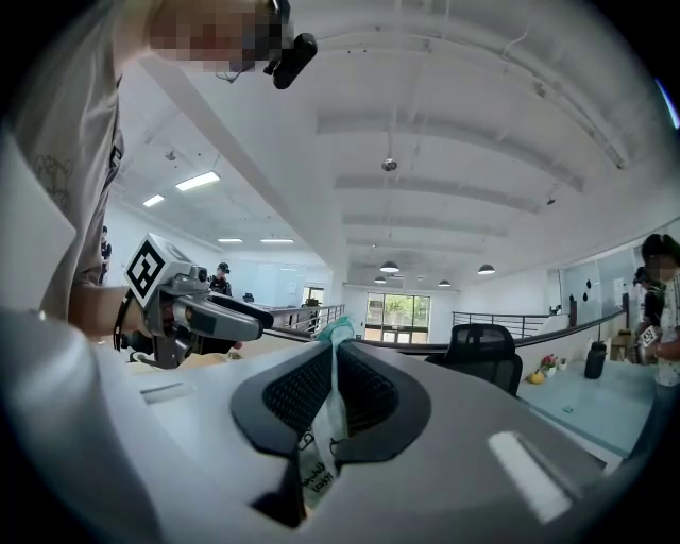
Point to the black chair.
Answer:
(483,350)

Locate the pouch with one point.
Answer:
(323, 430)

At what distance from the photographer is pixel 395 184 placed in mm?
3184

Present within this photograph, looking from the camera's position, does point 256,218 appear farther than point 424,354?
Yes

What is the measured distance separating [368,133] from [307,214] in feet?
5.039

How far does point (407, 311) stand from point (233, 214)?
781.0 centimetres

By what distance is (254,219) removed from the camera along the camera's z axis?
5213mm

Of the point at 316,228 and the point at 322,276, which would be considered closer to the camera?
the point at 316,228

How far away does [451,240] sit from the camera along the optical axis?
5005 mm

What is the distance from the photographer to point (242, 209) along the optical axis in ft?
14.972

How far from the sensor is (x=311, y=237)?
2.726 m

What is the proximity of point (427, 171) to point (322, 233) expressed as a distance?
2540 mm

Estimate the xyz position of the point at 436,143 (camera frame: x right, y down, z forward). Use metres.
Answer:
(1.627, -2.030, 2.049)

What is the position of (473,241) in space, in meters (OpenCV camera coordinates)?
(4.805, -0.851, 4.708)

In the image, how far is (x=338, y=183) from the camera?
3.392 metres

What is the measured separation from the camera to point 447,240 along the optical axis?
16.520 ft

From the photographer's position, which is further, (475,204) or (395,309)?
(395,309)

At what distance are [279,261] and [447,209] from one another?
5924 millimetres

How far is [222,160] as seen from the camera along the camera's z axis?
2.554 meters
